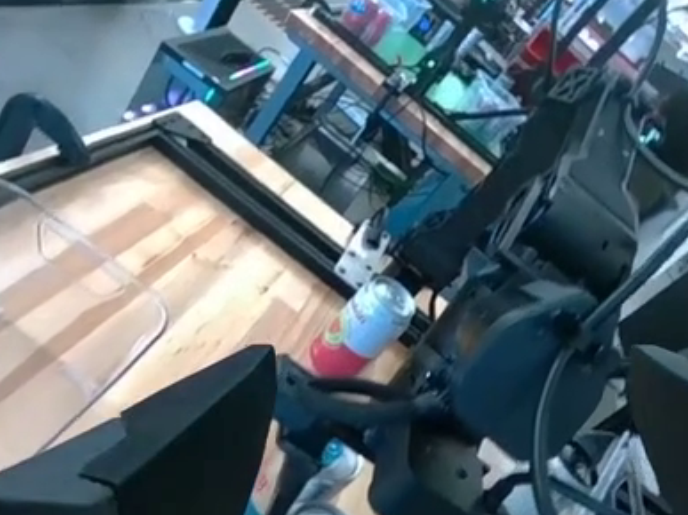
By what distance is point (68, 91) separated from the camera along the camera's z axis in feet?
7.537

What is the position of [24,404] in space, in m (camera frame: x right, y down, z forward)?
(-0.230, 0.107, 0.439)

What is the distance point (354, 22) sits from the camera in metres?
1.829

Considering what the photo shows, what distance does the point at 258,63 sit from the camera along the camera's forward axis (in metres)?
2.086

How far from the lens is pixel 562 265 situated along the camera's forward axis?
1.060 feet

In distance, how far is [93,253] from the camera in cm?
58.2

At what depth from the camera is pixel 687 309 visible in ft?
10.147

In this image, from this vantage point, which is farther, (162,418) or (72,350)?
(72,350)

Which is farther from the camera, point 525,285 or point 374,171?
point 374,171

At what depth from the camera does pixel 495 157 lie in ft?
5.902

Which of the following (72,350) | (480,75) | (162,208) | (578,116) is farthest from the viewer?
(480,75)

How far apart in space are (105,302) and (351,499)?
29.2 cm

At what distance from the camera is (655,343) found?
3090 millimetres

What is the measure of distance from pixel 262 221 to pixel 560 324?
0.539 metres

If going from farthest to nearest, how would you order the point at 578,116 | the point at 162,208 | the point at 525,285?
the point at 162,208, the point at 578,116, the point at 525,285

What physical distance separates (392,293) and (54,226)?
33.1 cm

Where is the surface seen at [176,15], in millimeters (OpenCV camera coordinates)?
(-938, -1380, 3422)

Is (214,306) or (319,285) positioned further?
(319,285)

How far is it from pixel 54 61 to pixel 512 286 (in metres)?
2.518

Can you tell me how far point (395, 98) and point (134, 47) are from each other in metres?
1.693

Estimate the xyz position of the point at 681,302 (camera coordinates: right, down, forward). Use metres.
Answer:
(1.986, 0.265, 3.177)

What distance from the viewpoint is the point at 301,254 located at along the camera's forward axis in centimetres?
77.5

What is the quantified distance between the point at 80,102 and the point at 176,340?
2032mm
